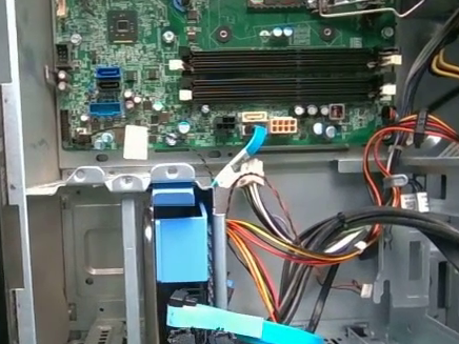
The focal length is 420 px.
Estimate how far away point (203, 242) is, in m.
0.17
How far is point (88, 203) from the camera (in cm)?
32.1
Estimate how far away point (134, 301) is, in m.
0.17
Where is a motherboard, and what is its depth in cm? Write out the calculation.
Location: (194, 43)
Endpoints: (56, 46), (391, 46)
Size in pixels = 391 - 56 = 335 px
Physical size ~ 23.9 cm
Depth = focal length * physical size / size in pixels = 420 * 23.9 / 335 = 30.0 cm
